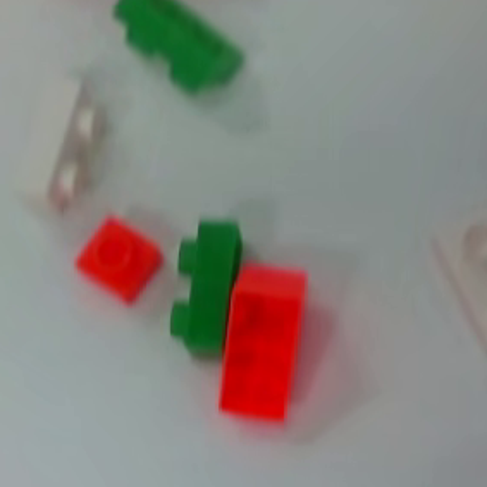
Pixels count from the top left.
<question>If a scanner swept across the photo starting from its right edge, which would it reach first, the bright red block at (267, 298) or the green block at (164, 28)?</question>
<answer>the bright red block</answer>
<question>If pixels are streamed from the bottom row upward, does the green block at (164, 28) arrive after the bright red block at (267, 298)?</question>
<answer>yes</answer>
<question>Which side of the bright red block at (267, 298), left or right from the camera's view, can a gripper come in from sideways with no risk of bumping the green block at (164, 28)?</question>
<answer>right</answer>
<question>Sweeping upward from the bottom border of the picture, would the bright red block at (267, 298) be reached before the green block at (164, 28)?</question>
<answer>yes</answer>
